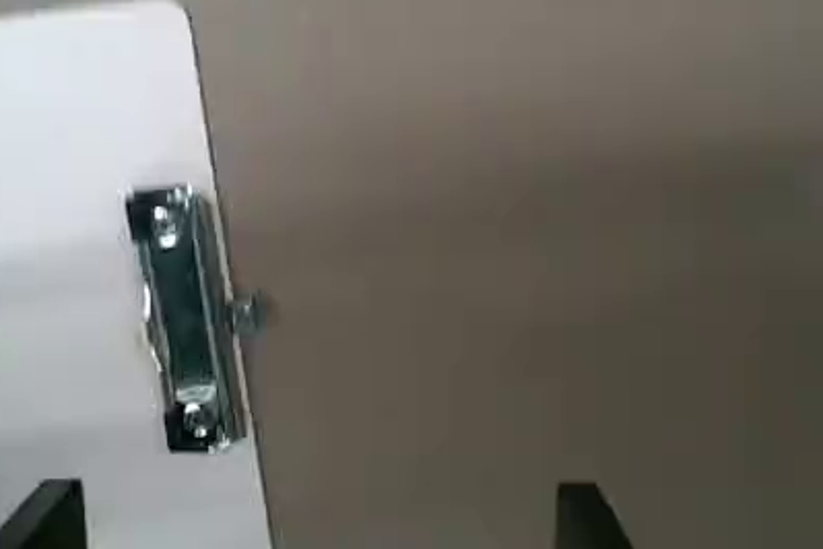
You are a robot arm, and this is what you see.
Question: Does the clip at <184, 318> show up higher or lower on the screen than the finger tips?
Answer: higher

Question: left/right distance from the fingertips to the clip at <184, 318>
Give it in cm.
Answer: left 5.7 cm

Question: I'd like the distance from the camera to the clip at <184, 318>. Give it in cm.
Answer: approximately 27.6 cm

